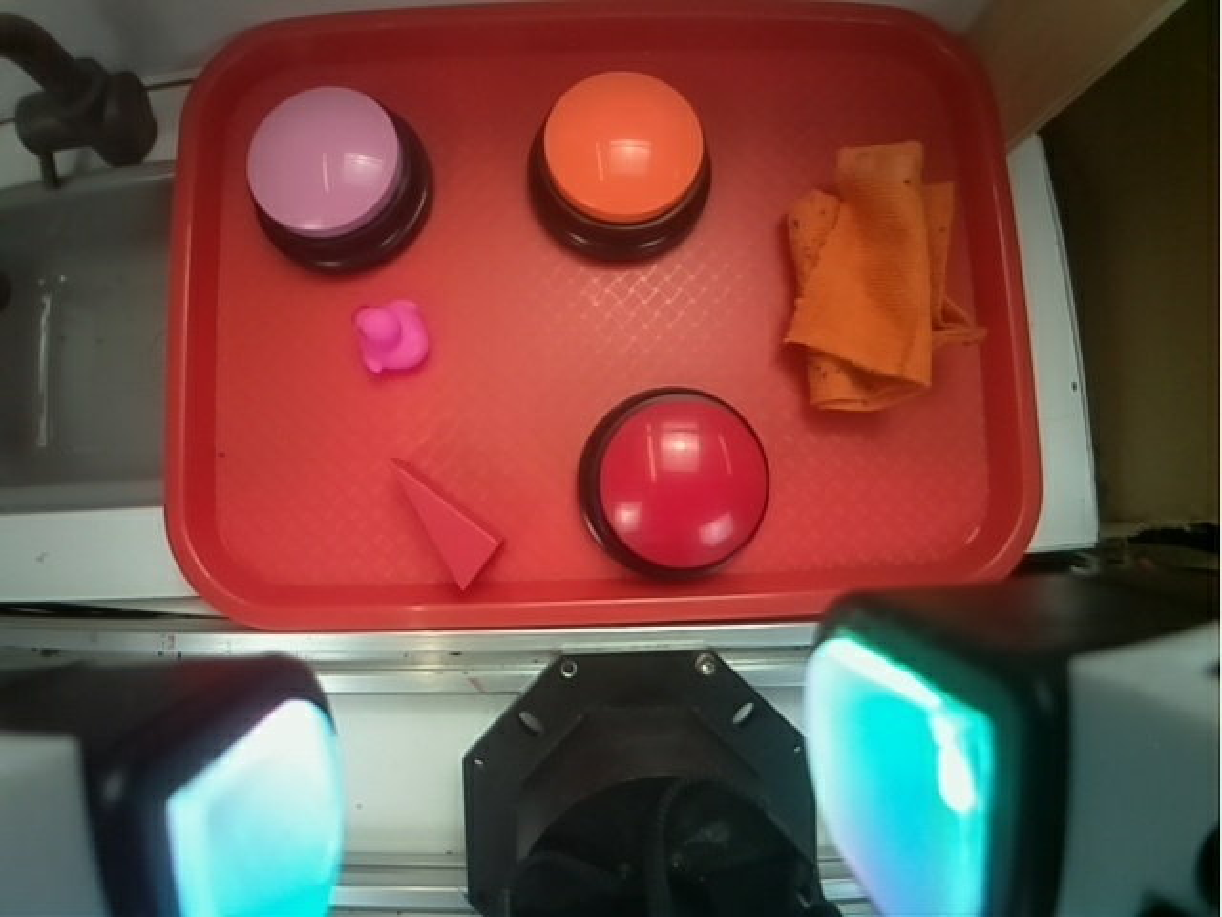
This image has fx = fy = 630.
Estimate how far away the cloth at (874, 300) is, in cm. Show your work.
Physical span ≈ 11.8 cm
Opposite edges: (849, 147), (892, 405)
Span in the image = √((892 - 849)² + (405 - 147)²) = 262 px
Depth = focal length · physical span / span in the image = 630 · 11.8 / 262 = 28.4 cm
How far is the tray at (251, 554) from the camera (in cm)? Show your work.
Physical span ≈ 40.3 cm
Opposite edges: (169, 324), (1022, 300)
Span in the image = √((1022 - 169)² + (324 - 300)²) = 853 px
Depth = focal length · physical span / span in the image = 630 · 40.3 / 853 = 29.8 cm
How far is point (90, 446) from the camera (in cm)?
29.5
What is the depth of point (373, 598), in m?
0.28
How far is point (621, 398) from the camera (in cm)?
29.7
